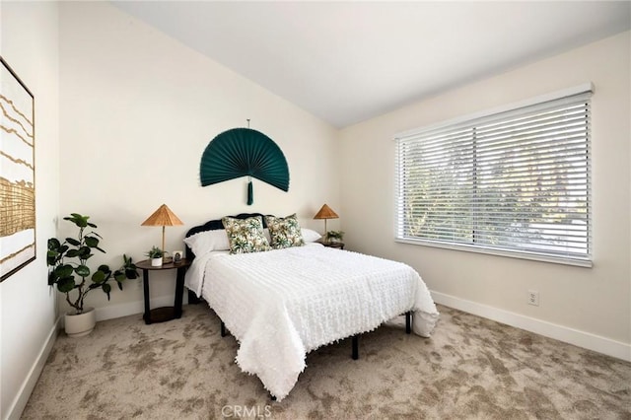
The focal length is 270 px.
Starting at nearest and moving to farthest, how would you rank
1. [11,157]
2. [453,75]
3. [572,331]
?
1. [11,157]
2. [572,331]
3. [453,75]

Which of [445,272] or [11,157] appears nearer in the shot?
[11,157]

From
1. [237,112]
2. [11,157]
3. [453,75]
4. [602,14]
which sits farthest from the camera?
[237,112]

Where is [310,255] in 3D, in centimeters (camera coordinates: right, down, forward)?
(-5, 46, 277)

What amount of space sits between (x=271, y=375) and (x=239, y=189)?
253cm

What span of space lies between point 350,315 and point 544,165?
2.13 m

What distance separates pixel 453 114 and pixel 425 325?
2.20 metres

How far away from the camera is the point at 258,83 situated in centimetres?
371

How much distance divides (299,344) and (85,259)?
2339 millimetres

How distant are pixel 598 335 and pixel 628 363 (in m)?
0.21

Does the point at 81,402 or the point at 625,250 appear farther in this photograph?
the point at 625,250

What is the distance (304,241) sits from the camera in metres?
3.52

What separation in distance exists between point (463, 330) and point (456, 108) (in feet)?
7.34

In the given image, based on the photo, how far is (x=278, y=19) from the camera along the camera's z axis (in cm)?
249

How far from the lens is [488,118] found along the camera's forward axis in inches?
106

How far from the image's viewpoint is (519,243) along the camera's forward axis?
8.34 ft

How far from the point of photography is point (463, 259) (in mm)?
2932

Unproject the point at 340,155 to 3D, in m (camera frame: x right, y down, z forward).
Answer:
(0.42, -0.91, 4.53)

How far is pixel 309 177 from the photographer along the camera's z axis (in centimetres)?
422

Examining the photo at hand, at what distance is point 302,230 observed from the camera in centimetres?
368

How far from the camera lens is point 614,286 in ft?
6.75

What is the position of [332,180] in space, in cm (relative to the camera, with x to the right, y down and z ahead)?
(28, -48, 449)

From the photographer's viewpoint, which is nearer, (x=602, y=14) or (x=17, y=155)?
(x=17, y=155)
